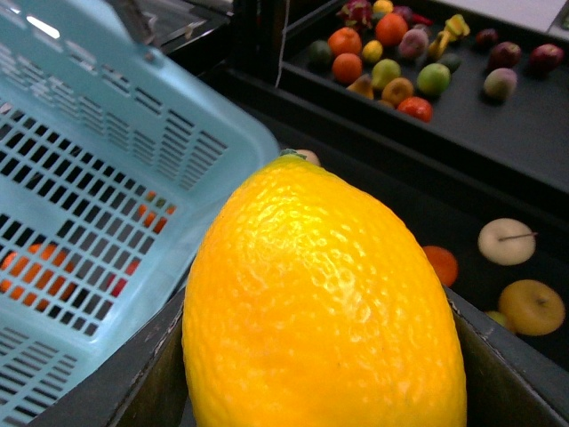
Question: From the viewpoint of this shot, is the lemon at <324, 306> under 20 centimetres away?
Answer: yes

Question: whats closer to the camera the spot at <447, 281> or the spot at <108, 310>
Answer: the spot at <108, 310>

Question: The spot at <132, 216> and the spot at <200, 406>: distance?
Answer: 38.8 centimetres

